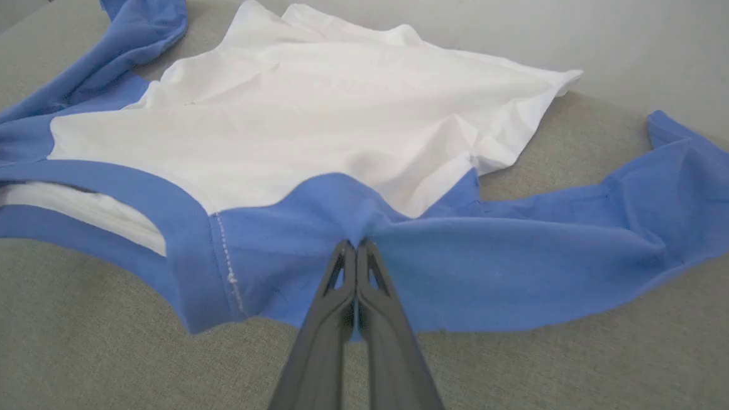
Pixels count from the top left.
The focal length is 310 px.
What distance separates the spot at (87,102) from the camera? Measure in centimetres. 27.4 cm.
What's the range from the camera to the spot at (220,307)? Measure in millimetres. 125 mm.
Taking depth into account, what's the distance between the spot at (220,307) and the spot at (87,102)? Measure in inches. 11.1 in.
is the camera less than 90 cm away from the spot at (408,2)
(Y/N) Y.
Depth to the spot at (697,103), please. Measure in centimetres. 39.3 cm.
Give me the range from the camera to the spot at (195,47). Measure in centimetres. 35.5 cm.
